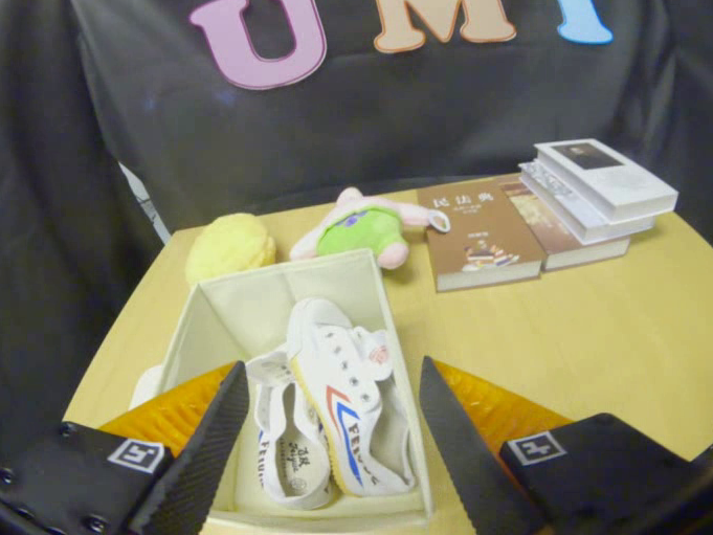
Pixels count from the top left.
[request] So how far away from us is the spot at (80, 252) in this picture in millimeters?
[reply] 657
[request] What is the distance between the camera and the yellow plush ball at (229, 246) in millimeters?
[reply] 540
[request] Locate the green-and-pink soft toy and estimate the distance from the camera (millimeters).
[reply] (361, 226), 489 mm
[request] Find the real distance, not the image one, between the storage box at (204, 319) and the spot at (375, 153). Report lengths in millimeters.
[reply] 666
